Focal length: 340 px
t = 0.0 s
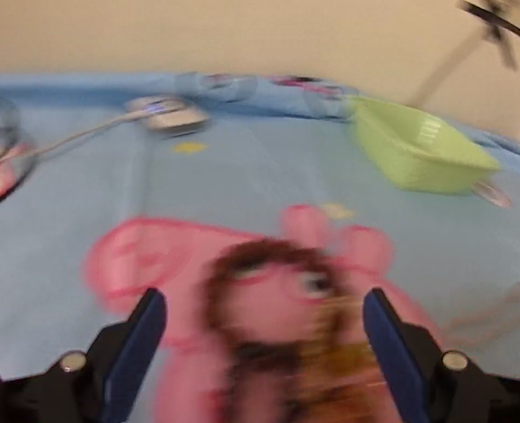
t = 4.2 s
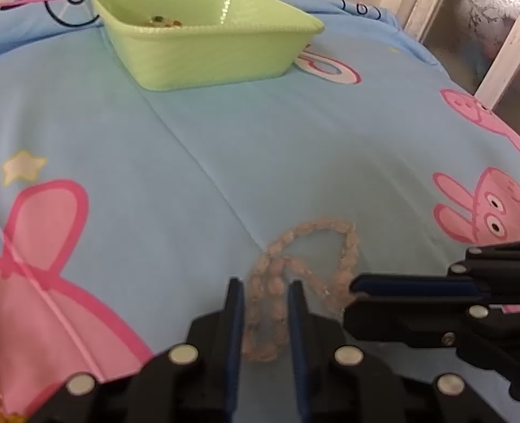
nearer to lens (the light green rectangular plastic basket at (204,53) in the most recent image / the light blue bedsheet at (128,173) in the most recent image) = the light blue bedsheet
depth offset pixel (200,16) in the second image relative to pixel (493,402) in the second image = 204 millimeters
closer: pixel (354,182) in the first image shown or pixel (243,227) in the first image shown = pixel (243,227) in the first image shown
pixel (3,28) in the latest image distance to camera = 210 millimeters
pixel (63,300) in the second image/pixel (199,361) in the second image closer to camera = pixel (199,361) in the second image
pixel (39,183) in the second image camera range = 146 millimeters
